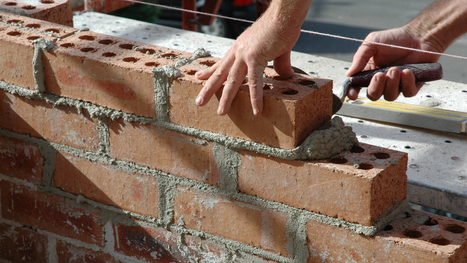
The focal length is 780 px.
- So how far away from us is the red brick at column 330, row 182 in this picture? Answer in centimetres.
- about 105.3 cm
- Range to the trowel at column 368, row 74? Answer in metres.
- about 1.362 m
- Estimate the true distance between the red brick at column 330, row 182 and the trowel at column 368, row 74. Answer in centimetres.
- about 36.6 cm
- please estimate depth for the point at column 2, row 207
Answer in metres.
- about 1.389 m
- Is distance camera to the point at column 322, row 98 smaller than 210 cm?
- yep
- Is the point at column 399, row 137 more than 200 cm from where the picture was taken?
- nope
